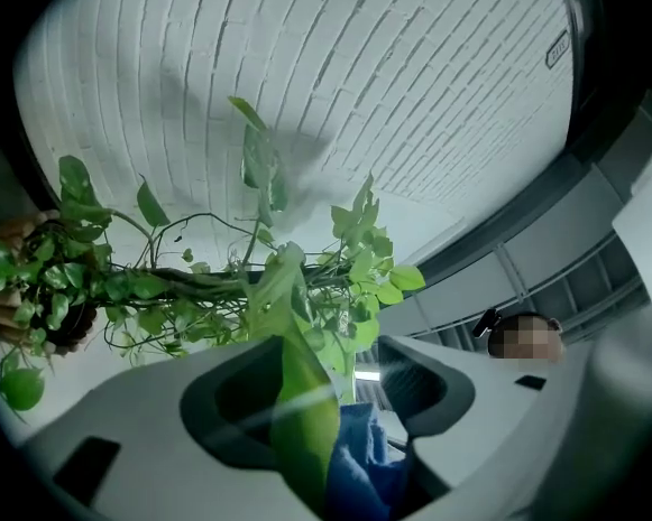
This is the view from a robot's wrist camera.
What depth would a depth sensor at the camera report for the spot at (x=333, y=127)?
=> approx. 17.7 in
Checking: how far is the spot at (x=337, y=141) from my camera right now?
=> approx. 19.7 in
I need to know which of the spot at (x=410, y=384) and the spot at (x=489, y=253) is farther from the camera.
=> the spot at (x=489, y=253)
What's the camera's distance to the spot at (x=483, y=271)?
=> approx. 57.6 in
